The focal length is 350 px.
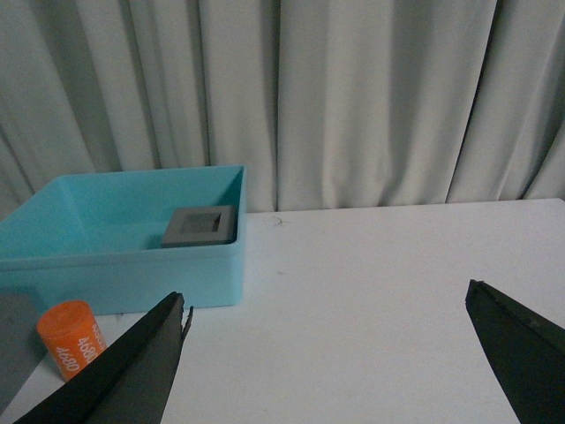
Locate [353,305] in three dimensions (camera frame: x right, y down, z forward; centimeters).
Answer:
(9.2, 11.6, 45.6)

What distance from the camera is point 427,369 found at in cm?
37.3

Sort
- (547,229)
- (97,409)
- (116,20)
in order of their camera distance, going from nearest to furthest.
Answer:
1. (97,409)
2. (116,20)
3. (547,229)

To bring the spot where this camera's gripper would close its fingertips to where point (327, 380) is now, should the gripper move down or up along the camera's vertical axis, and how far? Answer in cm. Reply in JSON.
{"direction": "down", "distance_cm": 14.9}

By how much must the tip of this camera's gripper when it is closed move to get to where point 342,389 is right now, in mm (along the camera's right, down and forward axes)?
(53, 154, 257)

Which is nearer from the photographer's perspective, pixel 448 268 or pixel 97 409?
pixel 97 409

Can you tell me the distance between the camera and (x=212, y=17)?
47.4cm

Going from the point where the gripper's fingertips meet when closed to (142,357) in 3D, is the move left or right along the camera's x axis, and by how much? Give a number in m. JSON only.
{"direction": "left", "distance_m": 0.038}

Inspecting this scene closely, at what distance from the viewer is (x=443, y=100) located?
0.545m

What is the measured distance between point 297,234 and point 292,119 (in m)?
0.189

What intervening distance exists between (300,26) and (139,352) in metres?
0.499

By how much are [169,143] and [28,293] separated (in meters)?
0.291

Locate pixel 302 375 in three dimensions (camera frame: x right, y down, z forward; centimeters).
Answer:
(2.1, 16.9, 37.1)

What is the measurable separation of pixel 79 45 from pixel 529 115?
2.315 ft

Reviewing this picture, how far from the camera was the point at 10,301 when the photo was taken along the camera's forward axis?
14.37 inches

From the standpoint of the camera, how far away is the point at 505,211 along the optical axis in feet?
2.095

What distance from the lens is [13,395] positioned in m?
0.359

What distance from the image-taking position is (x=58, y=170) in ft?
1.956

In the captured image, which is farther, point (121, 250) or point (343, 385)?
point (121, 250)

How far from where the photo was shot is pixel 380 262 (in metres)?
0.529

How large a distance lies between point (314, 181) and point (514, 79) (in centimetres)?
34.0

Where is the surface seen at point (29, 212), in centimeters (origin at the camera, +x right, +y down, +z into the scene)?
(-36.8, -0.5, 50.6)

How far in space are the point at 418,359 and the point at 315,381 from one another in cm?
11.6

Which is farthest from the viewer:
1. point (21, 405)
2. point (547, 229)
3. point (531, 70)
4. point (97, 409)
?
point (547, 229)

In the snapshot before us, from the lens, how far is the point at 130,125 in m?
0.558

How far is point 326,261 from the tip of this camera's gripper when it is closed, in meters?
0.440

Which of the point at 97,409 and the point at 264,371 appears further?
the point at 264,371
